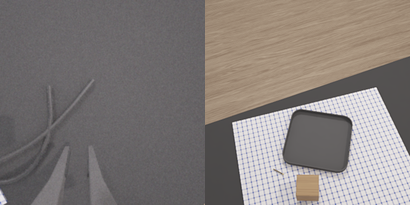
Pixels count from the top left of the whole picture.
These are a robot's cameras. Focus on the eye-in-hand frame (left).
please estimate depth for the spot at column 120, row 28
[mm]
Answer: 202
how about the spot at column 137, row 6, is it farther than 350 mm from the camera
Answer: Nope
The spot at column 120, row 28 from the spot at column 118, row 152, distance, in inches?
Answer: 8.9
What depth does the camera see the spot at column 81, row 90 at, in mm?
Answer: 187
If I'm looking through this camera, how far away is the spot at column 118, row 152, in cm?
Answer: 22.3
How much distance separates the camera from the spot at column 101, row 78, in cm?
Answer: 19.8
